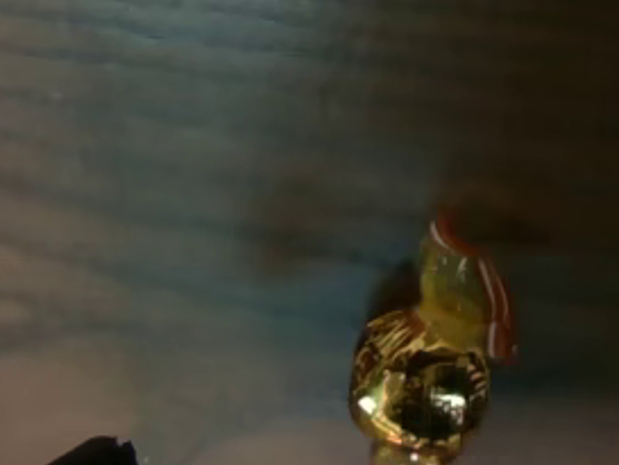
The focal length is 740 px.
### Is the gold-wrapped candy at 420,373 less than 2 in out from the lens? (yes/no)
no

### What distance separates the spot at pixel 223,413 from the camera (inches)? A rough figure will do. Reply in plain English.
The spot at pixel 223,413 appears at a camera distance of 5 in.

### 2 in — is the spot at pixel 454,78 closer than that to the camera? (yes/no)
no

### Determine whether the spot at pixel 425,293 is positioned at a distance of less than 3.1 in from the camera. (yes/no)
no

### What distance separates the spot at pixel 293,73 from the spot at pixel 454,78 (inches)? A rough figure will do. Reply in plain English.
From the spot at pixel 293,73 to the spot at pixel 454,78 it is 1 in.

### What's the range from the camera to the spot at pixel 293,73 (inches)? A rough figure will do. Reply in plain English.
From the lens, the spot at pixel 293,73 is about 4 in away.

